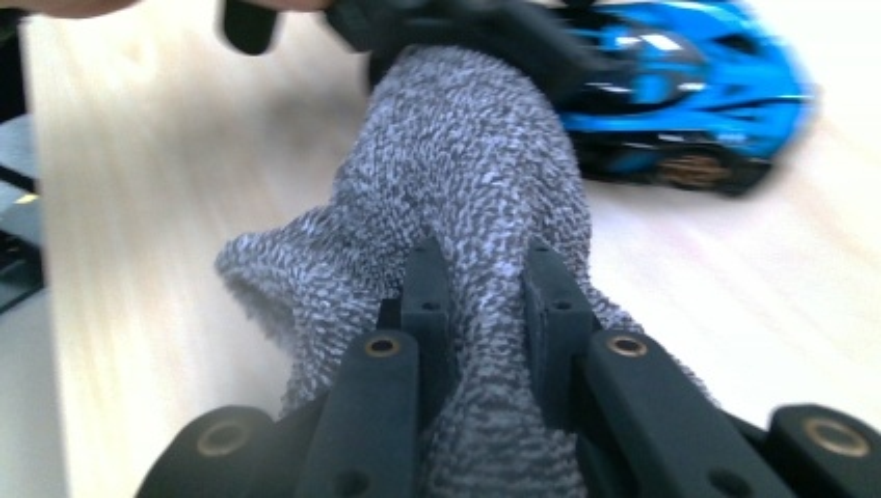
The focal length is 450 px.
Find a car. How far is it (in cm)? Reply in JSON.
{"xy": [684, 119], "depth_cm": 14.2}
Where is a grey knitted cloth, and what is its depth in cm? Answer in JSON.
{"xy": [458, 173], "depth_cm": 8.8}
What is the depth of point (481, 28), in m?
0.12
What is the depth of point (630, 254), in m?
0.15
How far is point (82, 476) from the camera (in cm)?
16.1
